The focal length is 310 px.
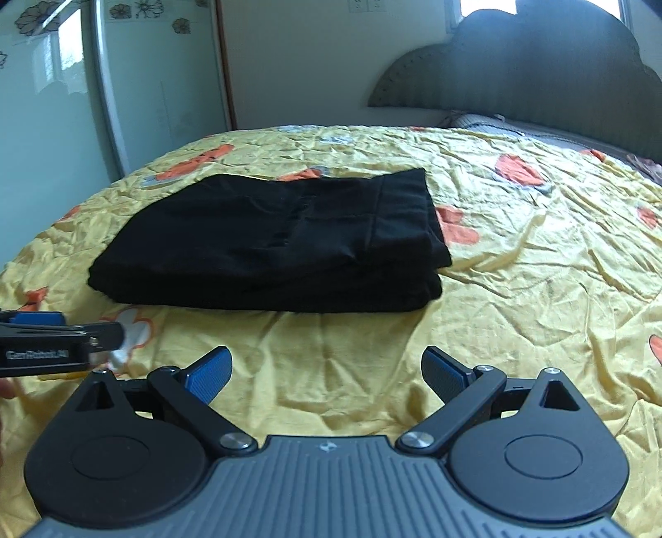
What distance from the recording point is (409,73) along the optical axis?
1189 mm

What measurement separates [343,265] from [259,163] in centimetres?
34.5

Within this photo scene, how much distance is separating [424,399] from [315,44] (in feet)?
5.451

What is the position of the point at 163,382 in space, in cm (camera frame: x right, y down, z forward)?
(-4.9, 3.0, 7.6)

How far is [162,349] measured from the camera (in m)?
0.188

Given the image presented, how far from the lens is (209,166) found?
47.9 centimetres

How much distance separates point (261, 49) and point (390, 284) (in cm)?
171.3

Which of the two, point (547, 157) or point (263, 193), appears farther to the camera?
point (547, 157)

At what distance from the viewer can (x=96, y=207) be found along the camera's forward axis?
375 millimetres

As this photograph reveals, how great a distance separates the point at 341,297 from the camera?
0.675 ft

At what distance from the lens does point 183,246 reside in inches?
8.97

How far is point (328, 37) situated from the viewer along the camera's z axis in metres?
1.190

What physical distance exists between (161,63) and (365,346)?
156.0 centimetres

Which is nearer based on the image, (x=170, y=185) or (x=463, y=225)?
(x=463, y=225)

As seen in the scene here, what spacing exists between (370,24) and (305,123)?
25.84 inches

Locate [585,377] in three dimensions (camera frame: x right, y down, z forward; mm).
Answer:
(164, 64, 141)

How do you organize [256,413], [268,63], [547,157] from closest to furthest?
1. [256,413]
2. [547,157]
3. [268,63]

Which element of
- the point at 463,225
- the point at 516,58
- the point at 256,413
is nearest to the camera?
the point at 256,413

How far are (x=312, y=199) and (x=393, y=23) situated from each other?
1409mm

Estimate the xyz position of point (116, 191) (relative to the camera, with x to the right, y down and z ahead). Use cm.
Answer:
(-38.1, -15.5, 42.9)

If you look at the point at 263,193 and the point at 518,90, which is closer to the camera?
the point at 263,193

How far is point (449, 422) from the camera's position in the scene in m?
0.063

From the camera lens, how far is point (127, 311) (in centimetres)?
21.8
